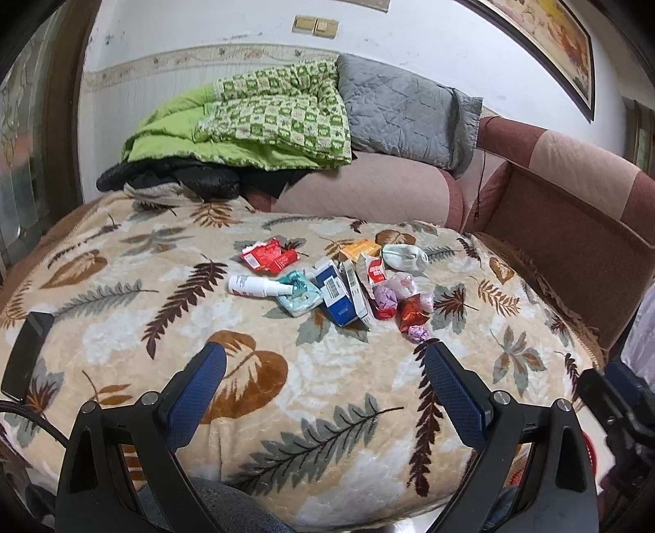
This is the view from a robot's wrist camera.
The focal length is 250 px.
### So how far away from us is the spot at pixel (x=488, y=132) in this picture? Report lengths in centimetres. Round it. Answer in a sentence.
The spot at pixel (x=488, y=132) is at a depth of 83 centimetres.

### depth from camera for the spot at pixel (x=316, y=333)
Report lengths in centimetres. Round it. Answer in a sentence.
The camera sees the spot at pixel (x=316, y=333) at a depth of 34 centimetres.

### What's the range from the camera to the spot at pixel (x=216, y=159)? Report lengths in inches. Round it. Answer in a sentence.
The z-distance from the camera to the spot at pixel (x=216, y=159) is 23 inches.

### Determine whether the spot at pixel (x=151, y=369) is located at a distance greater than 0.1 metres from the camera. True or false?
true

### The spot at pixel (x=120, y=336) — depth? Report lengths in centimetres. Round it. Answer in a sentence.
The camera is separated from the spot at pixel (x=120, y=336) by 24 centimetres.

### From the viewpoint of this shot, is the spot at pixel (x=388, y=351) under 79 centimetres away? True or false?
true

